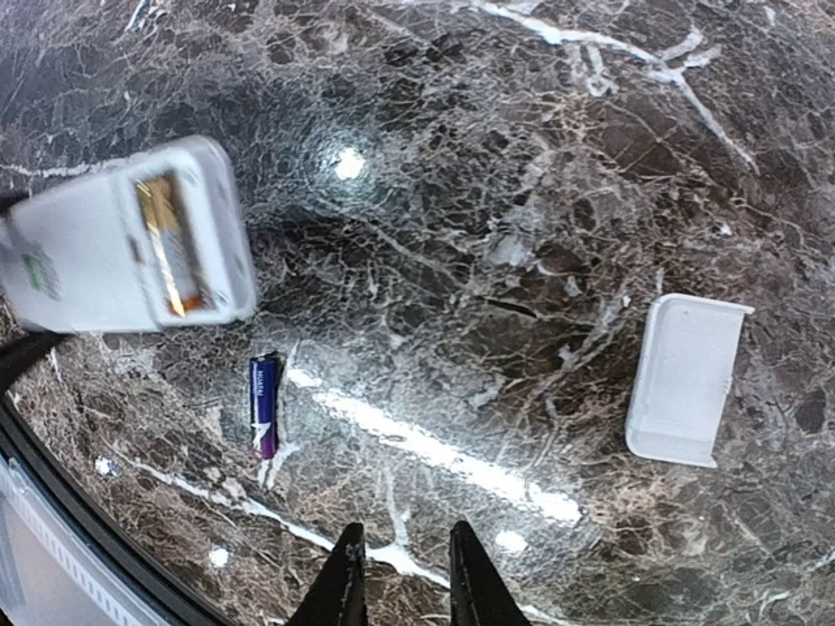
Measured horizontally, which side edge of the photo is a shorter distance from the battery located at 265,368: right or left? left
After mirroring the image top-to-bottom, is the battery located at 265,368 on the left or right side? left
